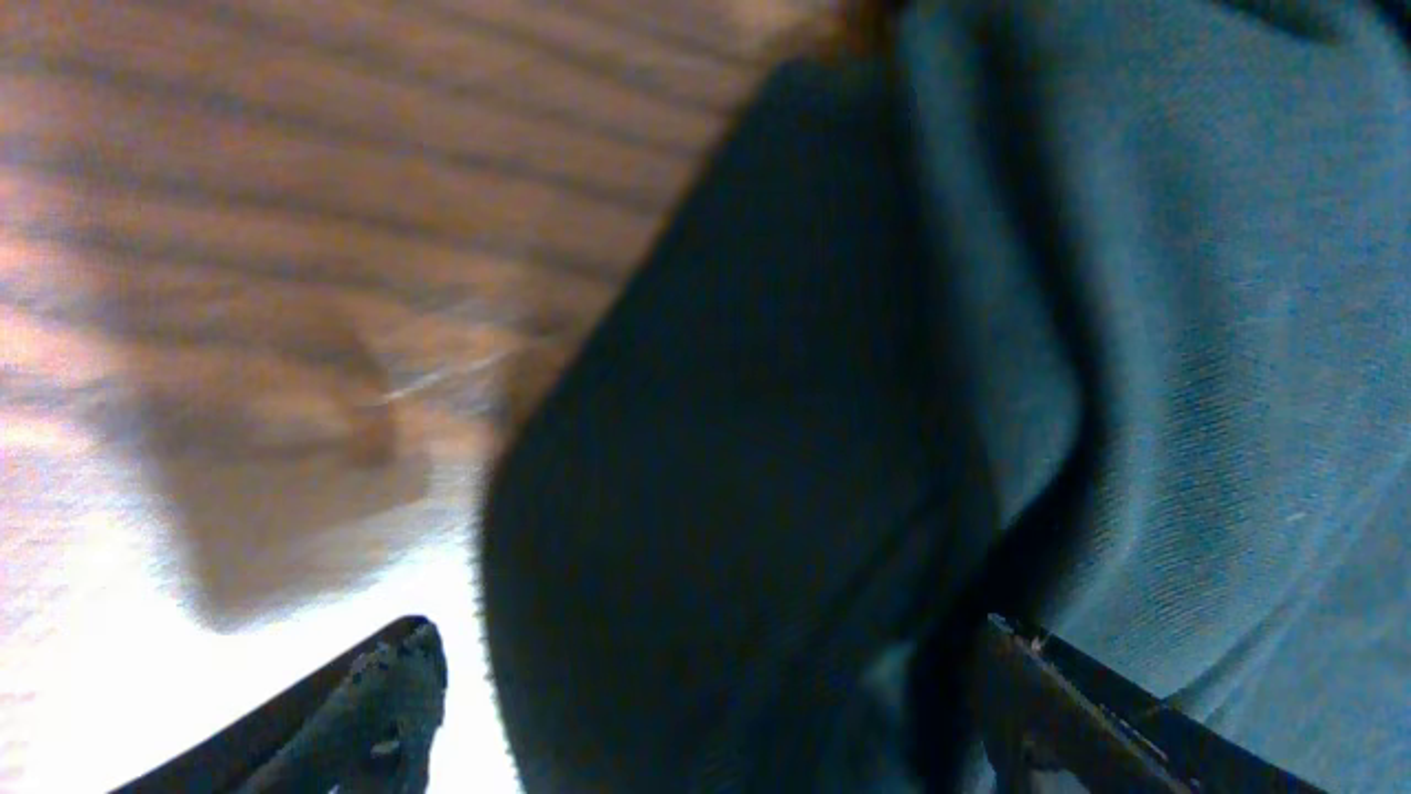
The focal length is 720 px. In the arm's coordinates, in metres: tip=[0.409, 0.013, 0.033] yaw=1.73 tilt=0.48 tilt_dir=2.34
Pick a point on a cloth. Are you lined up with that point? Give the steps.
Cloth: pixel (942, 228)
Going straight down, the gripper lands at: (628, 555)
Offset right in the picture ≈ 0.055 m
Offset up in the picture ≈ 0.058 m
Picture right, in the arm's axes = (cos(yaw), sin(yaw)) = (cos(1.73), sin(1.73)) = (-0.159, 0.987)
Picture up, in the arm's axes = (-sin(yaw), cos(yaw)) = (-0.987, -0.159)
Move = offset right · picture right + offset up · picture up = 0.055 · (-0.159, 0.987) + 0.058 · (-0.987, -0.159) = (-0.066, 0.045) m
New position = tip + move = (0.409, 0.013) + (-0.066, 0.045) = (0.343, 0.058) m
Distance to move = √((-0.066)² + 0.045²) = 0.080 m
Lined up (within 0.02 m)? 0.080 ≥ 0.02, so no
